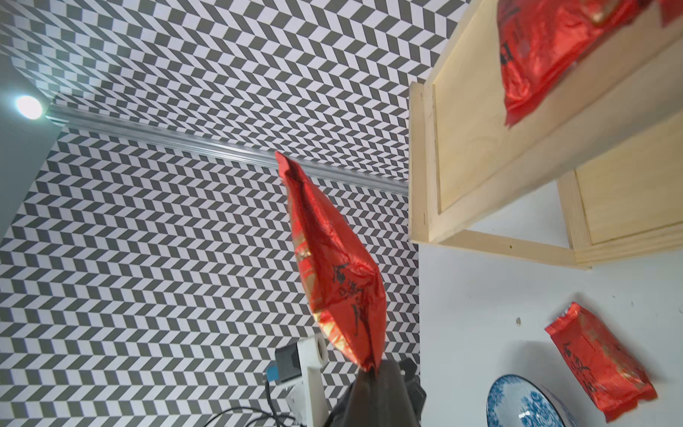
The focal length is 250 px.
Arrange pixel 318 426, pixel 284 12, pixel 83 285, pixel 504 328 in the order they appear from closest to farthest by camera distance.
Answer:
pixel 318 426 → pixel 504 328 → pixel 284 12 → pixel 83 285

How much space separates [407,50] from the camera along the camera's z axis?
1.427ft

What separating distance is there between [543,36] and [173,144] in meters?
0.81

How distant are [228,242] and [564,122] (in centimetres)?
68.6

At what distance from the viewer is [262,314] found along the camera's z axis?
2.040ft

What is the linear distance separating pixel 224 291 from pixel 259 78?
45.5 cm

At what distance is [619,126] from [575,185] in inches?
9.95

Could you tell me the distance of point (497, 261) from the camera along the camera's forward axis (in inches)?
15.04

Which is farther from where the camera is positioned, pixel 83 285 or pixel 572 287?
pixel 83 285

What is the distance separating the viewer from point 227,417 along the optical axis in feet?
1.77

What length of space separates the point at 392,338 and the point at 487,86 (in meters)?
0.62

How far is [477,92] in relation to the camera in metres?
0.18

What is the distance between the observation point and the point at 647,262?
21.5cm

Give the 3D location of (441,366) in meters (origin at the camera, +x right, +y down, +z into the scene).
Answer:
(0.201, 0.288, 0.479)

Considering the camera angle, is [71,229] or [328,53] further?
[71,229]

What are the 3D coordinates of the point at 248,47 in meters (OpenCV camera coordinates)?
(-0.163, -0.274, 0.473)

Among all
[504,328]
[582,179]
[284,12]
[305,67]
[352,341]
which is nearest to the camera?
[352,341]

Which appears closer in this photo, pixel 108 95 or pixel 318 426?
pixel 318 426

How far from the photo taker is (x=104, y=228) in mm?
617

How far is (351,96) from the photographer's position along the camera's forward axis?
1.765 feet

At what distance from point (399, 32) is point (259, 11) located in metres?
0.22

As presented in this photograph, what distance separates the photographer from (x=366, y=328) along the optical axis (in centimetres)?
8.4

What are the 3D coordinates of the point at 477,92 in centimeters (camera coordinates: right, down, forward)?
(9.7, -8.1, 17.7)
